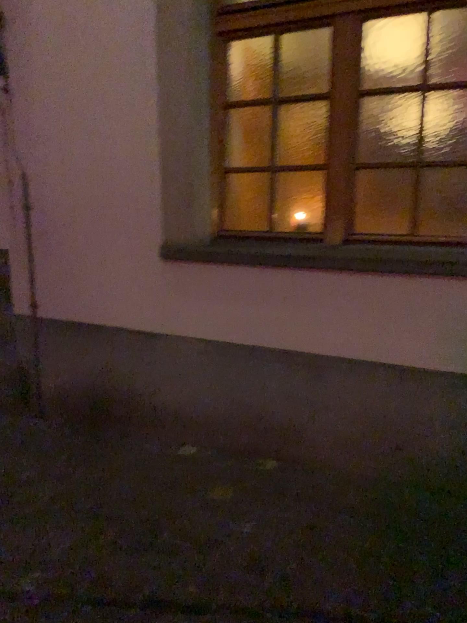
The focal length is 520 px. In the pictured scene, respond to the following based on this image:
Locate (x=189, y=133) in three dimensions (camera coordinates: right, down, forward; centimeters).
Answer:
(-22, -87, 263)

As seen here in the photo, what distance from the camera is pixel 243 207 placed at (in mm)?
2697

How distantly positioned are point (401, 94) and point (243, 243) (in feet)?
3.24

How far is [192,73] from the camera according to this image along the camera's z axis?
261cm

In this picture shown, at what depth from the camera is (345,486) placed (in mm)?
2301

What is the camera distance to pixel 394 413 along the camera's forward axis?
2.27m

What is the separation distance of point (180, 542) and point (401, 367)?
1158 mm

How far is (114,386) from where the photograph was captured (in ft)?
9.84

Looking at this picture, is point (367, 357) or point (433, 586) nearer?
point (433, 586)

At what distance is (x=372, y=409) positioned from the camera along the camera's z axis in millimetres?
2316

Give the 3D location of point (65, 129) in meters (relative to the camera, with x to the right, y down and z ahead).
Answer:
(-0.93, -0.98, 2.88)

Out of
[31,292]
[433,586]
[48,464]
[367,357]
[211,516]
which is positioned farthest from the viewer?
[31,292]

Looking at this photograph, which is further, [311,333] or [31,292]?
[31,292]

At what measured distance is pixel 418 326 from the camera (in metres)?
2.18

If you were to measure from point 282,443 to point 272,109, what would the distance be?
65.1 inches

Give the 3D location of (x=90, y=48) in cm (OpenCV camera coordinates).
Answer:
(-74, -134, 269)

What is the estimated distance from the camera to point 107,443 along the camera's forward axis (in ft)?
9.45

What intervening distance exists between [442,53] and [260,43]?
0.85 metres

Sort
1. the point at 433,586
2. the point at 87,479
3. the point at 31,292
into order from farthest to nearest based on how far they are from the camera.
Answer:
the point at 31,292 → the point at 87,479 → the point at 433,586

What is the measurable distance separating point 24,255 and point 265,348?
165 centimetres

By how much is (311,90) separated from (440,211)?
2.73ft

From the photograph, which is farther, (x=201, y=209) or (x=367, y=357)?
(x=201, y=209)

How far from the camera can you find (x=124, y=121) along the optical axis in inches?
107
